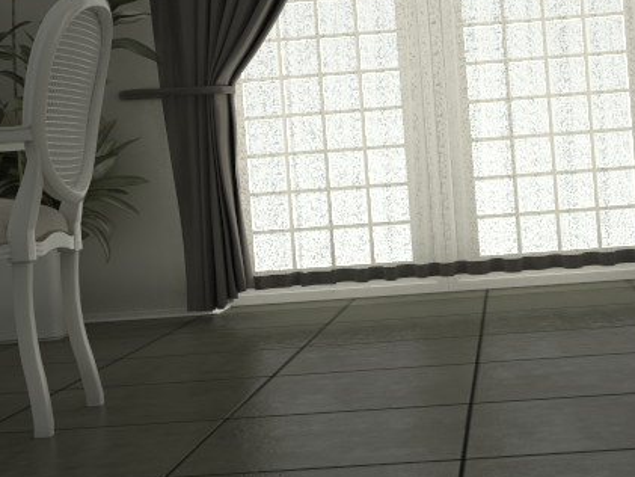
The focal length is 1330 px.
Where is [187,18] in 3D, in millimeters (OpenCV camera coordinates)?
(-526, -894, 5437)

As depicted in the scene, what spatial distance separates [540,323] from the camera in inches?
178

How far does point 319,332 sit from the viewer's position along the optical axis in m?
4.79

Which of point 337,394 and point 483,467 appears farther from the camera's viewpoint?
point 337,394

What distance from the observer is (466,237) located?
5.52 metres

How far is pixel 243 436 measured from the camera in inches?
119

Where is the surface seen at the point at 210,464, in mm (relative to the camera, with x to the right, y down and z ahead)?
(-213, 454, 2766)

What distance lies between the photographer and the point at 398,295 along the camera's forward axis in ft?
19.3

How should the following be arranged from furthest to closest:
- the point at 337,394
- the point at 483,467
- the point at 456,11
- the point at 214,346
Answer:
the point at 456,11 → the point at 214,346 → the point at 337,394 → the point at 483,467

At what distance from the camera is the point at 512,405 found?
3.10 meters

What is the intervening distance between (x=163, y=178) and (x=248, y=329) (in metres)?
1.00

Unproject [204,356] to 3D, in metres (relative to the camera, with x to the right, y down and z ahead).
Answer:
(-0.36, 0.38, 4.40)

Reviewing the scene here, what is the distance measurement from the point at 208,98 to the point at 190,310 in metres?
0.88

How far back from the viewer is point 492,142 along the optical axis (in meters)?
5.54

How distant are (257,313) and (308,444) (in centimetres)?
278

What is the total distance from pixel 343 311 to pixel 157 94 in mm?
1178

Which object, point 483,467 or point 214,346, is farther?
point 214,346

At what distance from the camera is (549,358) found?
3746 mm

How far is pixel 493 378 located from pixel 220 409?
0.71m

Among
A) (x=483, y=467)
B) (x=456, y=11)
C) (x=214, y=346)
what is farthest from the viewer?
(x=456, y=11)

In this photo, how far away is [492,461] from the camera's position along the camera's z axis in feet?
8.39

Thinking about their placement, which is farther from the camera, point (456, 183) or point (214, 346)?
point (456, 183)

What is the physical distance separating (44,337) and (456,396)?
2.40 m
